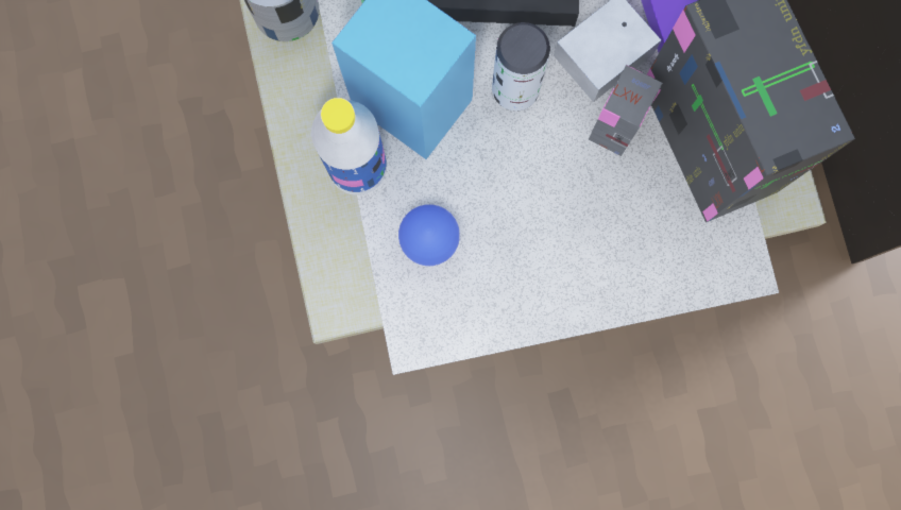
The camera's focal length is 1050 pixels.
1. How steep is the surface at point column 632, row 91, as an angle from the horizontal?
0 deg
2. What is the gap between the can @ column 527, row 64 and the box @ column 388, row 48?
2 centimeters
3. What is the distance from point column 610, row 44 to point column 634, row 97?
11 centimeters
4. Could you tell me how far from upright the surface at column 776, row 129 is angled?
90 deg
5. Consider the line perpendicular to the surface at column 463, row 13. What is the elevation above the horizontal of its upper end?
2 deg
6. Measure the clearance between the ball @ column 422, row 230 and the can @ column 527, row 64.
14 centimeters
